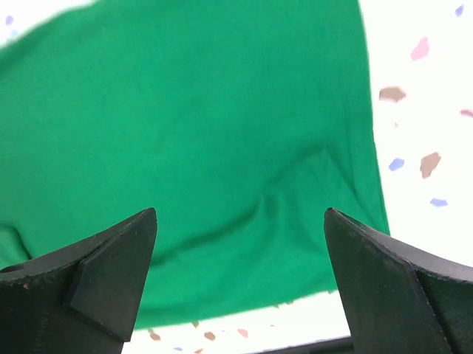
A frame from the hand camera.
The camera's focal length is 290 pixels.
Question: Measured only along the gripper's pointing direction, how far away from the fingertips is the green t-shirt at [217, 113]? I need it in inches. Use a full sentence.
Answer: The axial distance from the jaws to the green t-shirt at [217, 113] is 4.8in.

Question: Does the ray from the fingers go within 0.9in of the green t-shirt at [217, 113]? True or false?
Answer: false

